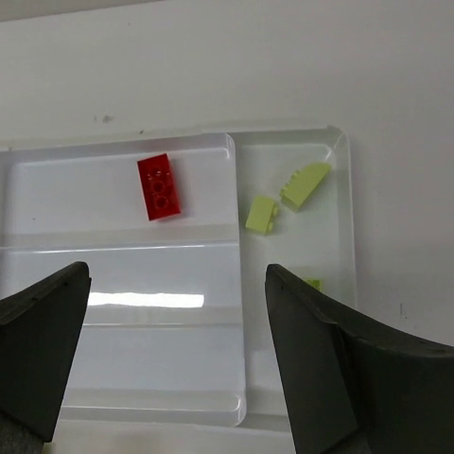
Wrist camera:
Operator: Relative to the lime green two-tube brick near [306, 179], is steering to the left a move away from or toward it?
[A] toward
[B] away from
Robot: [B]
Operator: If I slice the image with a vertical cut through the gripper, which piece, right or left, would contain the lime green two-tube brick near [306, 179]?
[A] right
[B] left
Robot: [A]
